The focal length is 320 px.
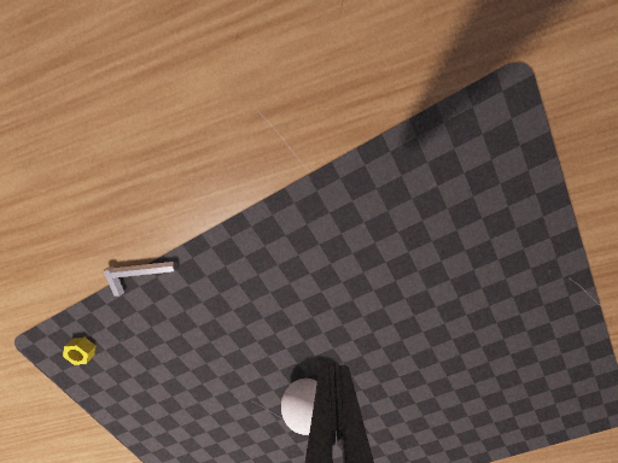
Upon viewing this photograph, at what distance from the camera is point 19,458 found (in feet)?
1.104

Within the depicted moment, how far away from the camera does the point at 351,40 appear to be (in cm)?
17.7

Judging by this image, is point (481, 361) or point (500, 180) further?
point (481, 361)

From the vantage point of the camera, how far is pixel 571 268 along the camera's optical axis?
221mm

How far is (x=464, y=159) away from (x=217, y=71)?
0.158 m

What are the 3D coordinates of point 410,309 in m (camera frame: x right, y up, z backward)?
(0.077, -0.059, -0.241)

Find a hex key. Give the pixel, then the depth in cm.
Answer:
(134, 270), 23.1 cm

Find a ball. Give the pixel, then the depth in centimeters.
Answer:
(298, 404), 24.0 centimeters

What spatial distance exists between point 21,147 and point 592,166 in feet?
1.194

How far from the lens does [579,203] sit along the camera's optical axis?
205mm

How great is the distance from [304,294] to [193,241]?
9.0cm

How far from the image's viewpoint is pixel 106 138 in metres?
0.204

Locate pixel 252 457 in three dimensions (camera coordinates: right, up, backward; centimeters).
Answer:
(-5.6, -22.5, -31.6)

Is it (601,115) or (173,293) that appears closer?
(601,115)

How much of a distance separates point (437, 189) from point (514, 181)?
0.156 ft

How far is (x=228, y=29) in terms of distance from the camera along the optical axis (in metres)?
0.177

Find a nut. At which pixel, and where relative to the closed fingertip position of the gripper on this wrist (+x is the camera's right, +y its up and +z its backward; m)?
(77,355), offset (-0.205, -0.047, -0.139)

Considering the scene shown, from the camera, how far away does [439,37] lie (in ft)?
0.571

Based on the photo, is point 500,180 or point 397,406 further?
point 397,406

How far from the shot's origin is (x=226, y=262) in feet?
0.764
